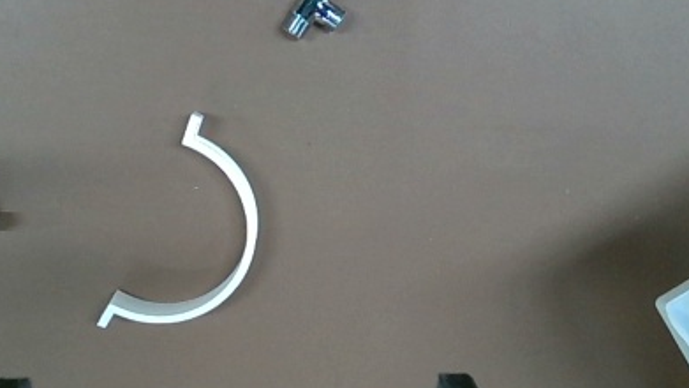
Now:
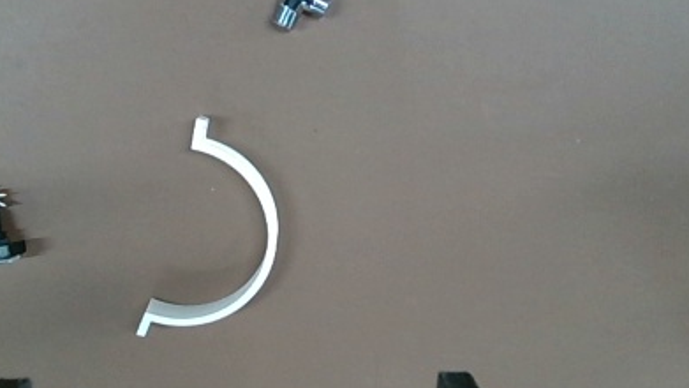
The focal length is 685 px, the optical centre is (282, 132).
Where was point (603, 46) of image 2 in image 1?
[605, 101]
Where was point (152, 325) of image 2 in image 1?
[114, 317]
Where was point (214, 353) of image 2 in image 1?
[173, 354]
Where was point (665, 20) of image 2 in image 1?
[668, 84]
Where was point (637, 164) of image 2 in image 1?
[621, 223]
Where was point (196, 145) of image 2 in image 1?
[187, 141]
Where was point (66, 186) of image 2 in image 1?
[47, 163]
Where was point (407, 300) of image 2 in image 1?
[376, 327]
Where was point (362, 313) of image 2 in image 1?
[328, 333]
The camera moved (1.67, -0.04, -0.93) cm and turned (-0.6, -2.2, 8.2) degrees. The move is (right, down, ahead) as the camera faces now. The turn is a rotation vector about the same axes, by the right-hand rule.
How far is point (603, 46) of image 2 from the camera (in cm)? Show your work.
In image 1: (605, 101)
Lens distortion: small
With the camera's turn undone = (605, 101) rotated by (0.6, 2.2, -8.2) degrees = (630, 45)
Parallax in x = 630 - 603 = 27 px
Pixels from centre = 630 - 282 = 348 px
Depth = (focal length * move right - pixels from centre * move ahead) / parallax = (685 * 1.67 - 348 * (-0.93)) / 27 = (1143.95 - (-323.64)) / 27 = 1467.59 / 27 = 54.4 cm
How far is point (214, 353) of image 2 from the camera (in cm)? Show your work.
In image 1: (173, 354)
Lens distortion: small
With the camera's turn undone = (173, 354) rotated by (0.6, 2.2, -8.2) degrees = (232, 356)
Parallax in x = 232 - 214 = 18 px
Pixels from centre = 232 - 282 = -50 px
Depth = (focal length * move right - pixels from centre * move ahead) / parallax = (685 * 1.67 - (-50) * (-0.93)) / 18 = (1143.95 - 46.5) / 18 = 1097.45 / 18 = 61.0 cm
